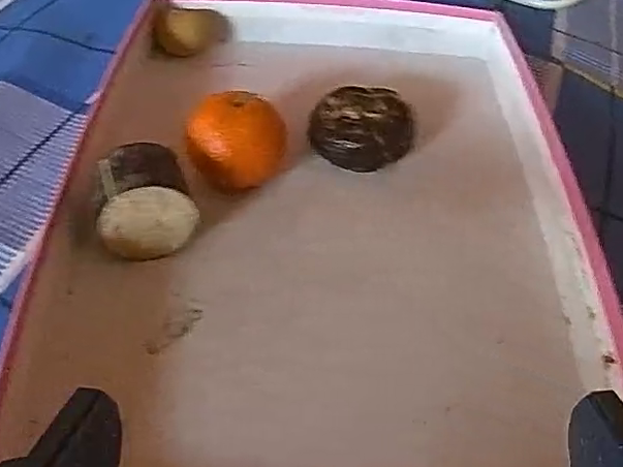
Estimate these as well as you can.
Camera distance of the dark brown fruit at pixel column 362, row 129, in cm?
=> From the lens, the dark brown fruit at pixel column 362, row 129 is about 25.1 cm away.
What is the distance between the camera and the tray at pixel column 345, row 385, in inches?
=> The depth of the tray at pixel column 345, row 385 is 7.7 in.
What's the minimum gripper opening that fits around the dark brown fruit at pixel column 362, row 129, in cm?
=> The dark brown fruit at pixel column 362, row 129 is approximately 4.3 cm in width.
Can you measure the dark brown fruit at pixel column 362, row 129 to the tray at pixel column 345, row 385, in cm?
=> The real-world distance between the dark brown fruit at pixel column 362, row 129 and the tray at pixel column 345, row 385 is approximately 10.4 cm.
